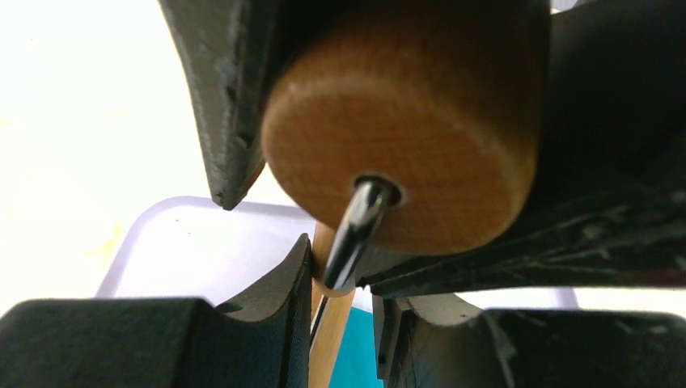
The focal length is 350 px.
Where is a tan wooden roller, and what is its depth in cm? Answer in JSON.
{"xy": [406, 100], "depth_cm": 3.5}
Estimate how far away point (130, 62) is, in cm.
35.7
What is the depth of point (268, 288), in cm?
8.6
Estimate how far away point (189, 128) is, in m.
0.311
